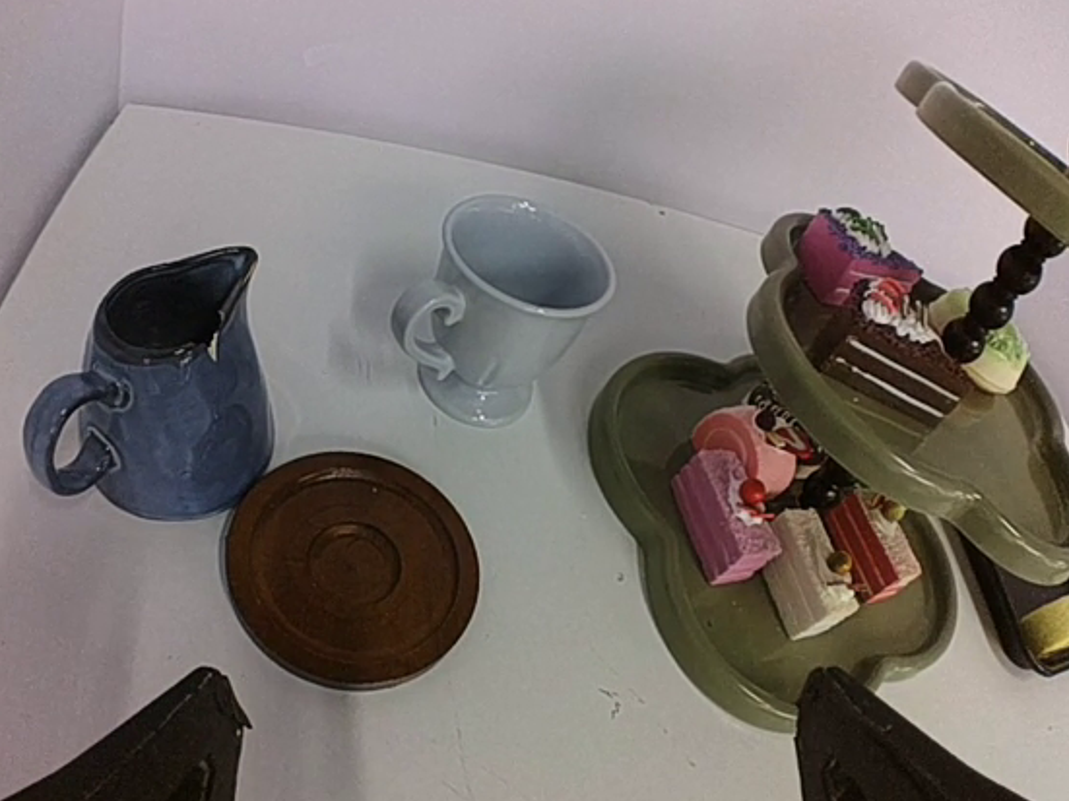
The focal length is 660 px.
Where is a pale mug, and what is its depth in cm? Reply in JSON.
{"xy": [505, 303], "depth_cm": 28.1}
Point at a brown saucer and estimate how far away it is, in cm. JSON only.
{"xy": [354, 575], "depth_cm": 26.4}
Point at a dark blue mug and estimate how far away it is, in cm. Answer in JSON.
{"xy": [167, 396], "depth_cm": 21.8}
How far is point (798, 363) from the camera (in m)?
0.239
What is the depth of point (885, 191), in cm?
63.1
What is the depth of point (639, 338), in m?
0.454
